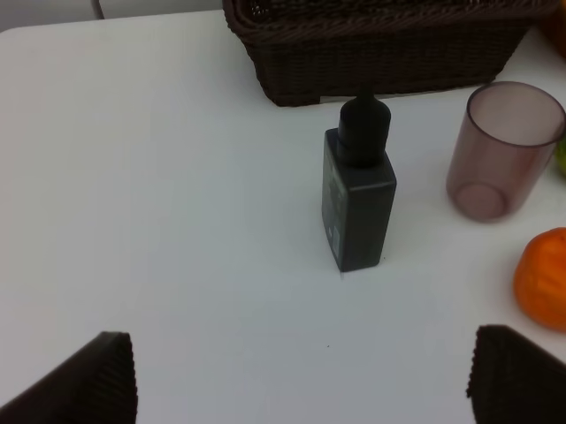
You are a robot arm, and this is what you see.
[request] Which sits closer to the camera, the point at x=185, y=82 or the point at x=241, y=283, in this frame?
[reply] The point at x=241, y=283
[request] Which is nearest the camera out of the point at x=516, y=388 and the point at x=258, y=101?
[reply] The point at x=516, y=388
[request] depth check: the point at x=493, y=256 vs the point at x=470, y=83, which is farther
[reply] The point at x=470, y=83
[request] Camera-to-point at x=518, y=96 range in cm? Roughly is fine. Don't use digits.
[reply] Forty centimetres
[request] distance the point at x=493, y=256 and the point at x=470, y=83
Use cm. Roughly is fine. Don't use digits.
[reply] Twenty-one centimetres
